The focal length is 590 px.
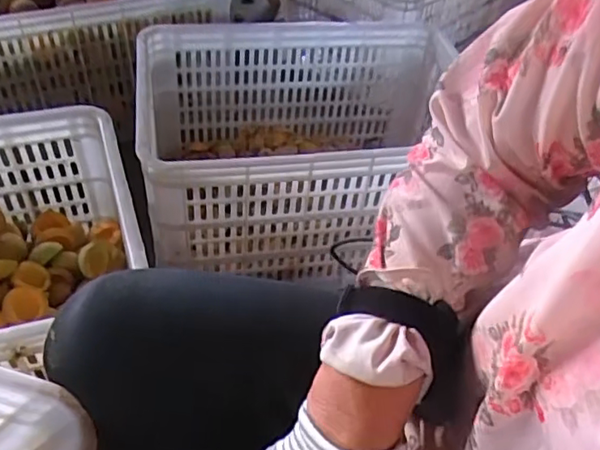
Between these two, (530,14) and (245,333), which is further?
(245,333)

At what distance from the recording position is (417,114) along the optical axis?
3.732 feet

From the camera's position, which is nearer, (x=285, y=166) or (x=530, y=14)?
(x=530, y=14)

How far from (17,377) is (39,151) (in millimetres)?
441

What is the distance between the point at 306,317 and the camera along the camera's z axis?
0.52 meters

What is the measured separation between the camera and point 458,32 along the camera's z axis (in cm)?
145.6

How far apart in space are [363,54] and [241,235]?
446 millimetres

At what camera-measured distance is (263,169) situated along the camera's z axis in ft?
2.40

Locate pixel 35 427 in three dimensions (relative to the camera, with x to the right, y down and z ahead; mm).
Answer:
(-198, 152, 442)

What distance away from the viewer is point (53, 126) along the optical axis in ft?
2.51

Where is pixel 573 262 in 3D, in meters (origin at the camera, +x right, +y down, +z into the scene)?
(0.112, 0.015, 0.242)

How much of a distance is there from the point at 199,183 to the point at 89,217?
247mm

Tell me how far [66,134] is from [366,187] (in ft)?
1.33

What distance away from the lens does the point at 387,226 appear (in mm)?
382

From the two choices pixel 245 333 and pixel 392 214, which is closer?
pixel 392 214

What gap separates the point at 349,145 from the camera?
1.18 meters

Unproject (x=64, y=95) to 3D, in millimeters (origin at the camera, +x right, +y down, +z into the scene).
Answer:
(-414, -229, 1038)

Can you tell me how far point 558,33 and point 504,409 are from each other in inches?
7.53

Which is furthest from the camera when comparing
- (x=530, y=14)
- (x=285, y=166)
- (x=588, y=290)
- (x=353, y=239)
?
(x=353, y=239)

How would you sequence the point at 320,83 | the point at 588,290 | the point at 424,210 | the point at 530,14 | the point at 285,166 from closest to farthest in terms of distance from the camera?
the point at 588,290 < the point at 530,14 < the point at 424,210 < the point at 285,166 < the point at 320,83

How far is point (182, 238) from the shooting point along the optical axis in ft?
2.70

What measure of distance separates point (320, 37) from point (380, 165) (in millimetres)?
373

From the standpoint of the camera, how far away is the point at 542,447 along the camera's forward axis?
29.0 cm
